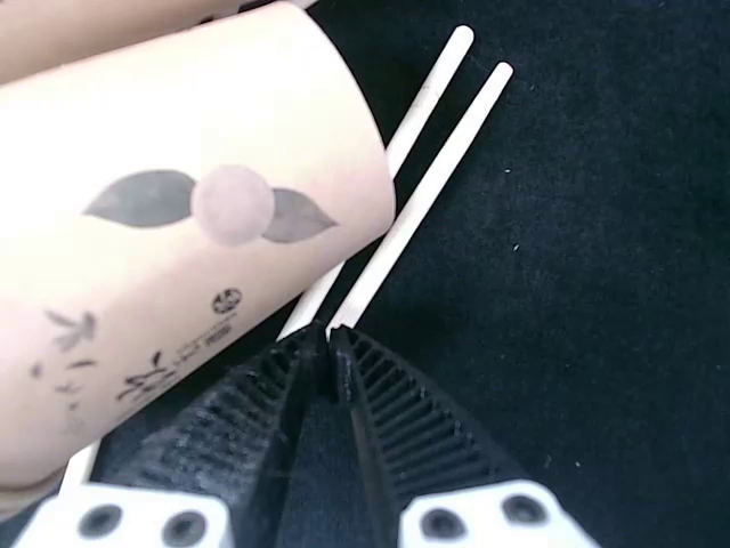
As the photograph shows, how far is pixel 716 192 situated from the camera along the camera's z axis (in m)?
0.13

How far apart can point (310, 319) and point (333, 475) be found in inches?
1.59

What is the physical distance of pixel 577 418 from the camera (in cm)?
13.1

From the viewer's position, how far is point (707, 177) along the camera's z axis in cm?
13.2

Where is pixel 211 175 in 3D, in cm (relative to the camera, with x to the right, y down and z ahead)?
(-2.6, -1.6, 9.2)

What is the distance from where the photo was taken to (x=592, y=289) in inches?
5.21

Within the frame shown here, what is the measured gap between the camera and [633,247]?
0.13m

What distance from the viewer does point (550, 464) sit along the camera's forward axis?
13.1cm

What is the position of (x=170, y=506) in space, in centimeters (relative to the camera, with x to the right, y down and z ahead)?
(-2.7, 3.5, 7.6)

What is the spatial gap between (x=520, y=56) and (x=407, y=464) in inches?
4.20

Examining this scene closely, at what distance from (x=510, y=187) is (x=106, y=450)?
0.13 m

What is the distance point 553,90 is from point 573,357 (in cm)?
6.9

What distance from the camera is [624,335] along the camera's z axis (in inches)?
5.17

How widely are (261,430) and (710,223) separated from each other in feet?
0.39

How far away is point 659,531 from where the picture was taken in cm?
12.9

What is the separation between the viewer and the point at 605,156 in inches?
5.26

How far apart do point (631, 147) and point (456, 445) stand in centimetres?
9.1

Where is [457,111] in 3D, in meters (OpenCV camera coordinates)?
(0.026, -0.042, 0.139)
